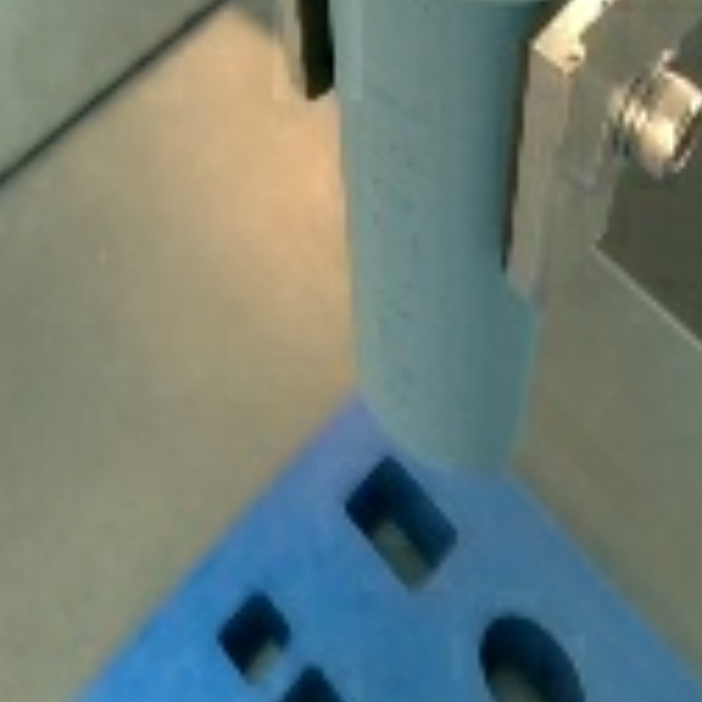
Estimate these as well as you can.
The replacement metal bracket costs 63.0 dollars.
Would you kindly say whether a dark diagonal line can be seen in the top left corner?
Yes, it can

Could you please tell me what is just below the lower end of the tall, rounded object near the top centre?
A blue surface with holes

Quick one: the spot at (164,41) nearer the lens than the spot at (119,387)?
no

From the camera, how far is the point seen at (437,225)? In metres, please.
Estimated at 0.138 m.

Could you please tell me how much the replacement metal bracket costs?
The replacement metal bracket costs 63.0 dollars.

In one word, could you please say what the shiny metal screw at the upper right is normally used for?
Fastening

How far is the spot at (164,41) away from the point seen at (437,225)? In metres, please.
My estimate is 0.469 m.

